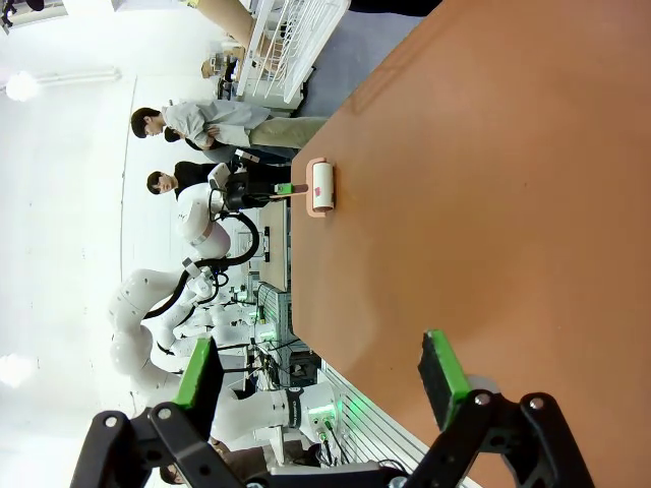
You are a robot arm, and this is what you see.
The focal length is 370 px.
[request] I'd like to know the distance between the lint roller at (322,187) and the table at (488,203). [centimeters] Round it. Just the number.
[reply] 48
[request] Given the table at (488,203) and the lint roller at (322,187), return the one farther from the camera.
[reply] lint roller
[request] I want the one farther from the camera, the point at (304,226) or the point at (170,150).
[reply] point at (170,150)
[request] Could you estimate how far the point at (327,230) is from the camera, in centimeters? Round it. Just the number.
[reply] 90
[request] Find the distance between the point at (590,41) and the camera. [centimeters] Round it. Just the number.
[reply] 21
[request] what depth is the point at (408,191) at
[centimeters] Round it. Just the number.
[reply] 52
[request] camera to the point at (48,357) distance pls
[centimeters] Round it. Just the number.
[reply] 347
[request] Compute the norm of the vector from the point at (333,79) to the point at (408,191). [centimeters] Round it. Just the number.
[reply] 303
